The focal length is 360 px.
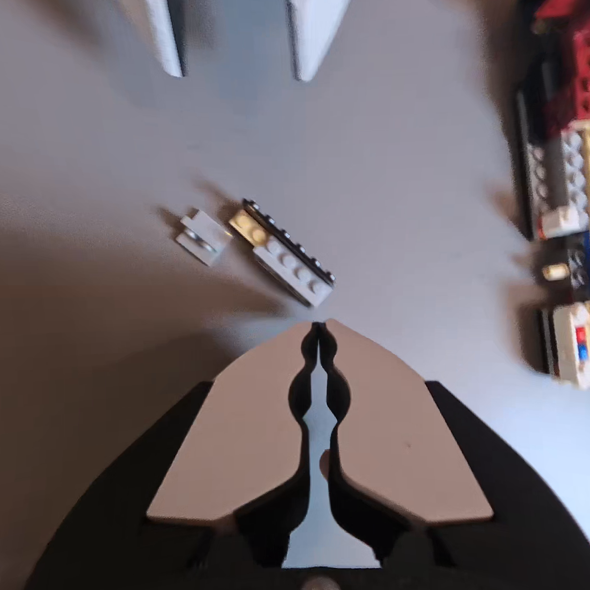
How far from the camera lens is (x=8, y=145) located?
0.522 feet

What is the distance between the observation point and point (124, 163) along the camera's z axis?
0.16 meters

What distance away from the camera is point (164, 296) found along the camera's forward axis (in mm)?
155

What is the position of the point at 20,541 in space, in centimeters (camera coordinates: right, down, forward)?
(-11.1, 10.1, 14.1)

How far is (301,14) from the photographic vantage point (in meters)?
0.12

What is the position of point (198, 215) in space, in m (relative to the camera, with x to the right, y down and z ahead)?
(-0.039, -0.030, 0.157)

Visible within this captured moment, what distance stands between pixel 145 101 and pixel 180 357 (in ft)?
0.34

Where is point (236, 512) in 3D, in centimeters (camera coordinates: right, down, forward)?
(-1.0, 3.9, 6.0)

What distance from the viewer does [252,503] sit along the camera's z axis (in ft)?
0.20

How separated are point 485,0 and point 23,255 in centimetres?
22.5

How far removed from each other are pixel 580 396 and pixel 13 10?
0.951 feet

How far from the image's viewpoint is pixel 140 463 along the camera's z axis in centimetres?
7.2

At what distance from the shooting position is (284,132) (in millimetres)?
165

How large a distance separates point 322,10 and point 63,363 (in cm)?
15.3

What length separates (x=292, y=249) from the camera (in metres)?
0.15

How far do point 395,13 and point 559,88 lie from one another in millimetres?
77

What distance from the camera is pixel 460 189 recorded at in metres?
0.17
